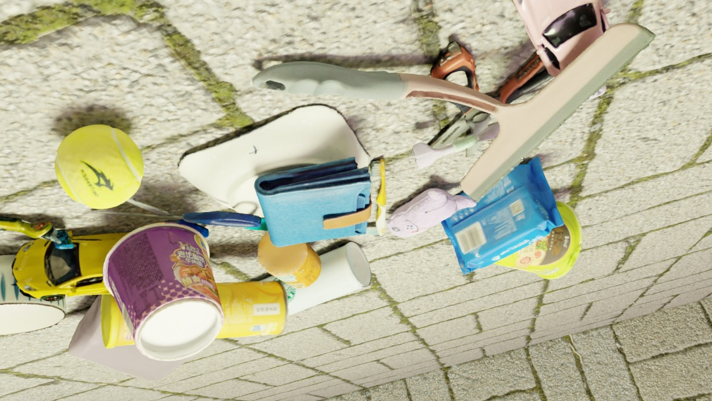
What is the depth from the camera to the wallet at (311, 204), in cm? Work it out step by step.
Edges: (259, 203), (371, 182)
Physical size parallel to the image plane ≈ 11.1 cm
Size in the image = √((371 - 259)² + (203 - 182)²) = 114 px
Focal length ≈ 610 px
Depth = focal length × physical size / size in the image = 610 × 11.1 / 114 = 59.4 cm
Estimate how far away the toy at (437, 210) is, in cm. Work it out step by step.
Edges: (391, 233), (467, 195)
Physical size parallel to the image plane ≈ 10.5 cm
Size in the image = √((467 - 391)² + (233 - 195)²) = 85 px
Depth = focal length × physical size / size in the image = 610 × 10.5 / 85 = 75.4 cm
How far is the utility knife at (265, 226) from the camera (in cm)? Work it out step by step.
Edges: (246, 228), (365, 231)
Physical size parallel to the image plane ≈ 14.8 cm
Size in the image = √((365 - 246)² + (231 - 228)²) = 119 px
Depth = focal length × physical size / size in the image = 610 × 14.8 / 119 = 75.9 cm
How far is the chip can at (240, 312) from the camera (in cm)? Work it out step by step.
Edges: (100, 320), (286, 305)
Physical size parallel to the image plane ≈ 22.2 cm
Size in the image = √((286 - 100)² + (320 - 305)²) = 187 px
Depth = focal length × physical size / size in the image = 610 × 22.2 / 187 = 72.4 cm
